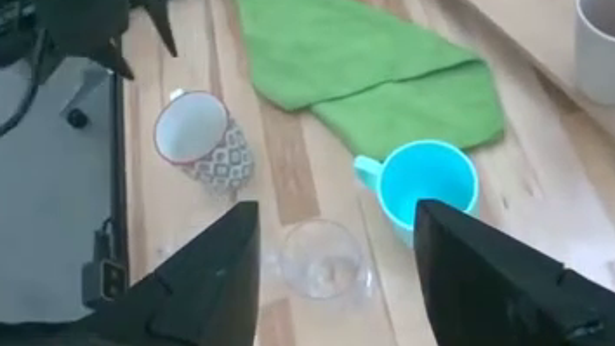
Where would you grab the white patterned mug at (x=198, y=134), its right or left side, to pull it in toward the middle of the image?
A. right B. left
Answer: A
Suppose the white patterned mug at (x=198, y=134) is moved to where the blue mug at (x=426, y=171) now sits. Which way does it go in the image, left or right?
A. right B. left
Answer: A
Would the blue mug at (x=426, y=171) get closer to the centre if the camera's view shifted left?
A. yes B. no
Answer: B
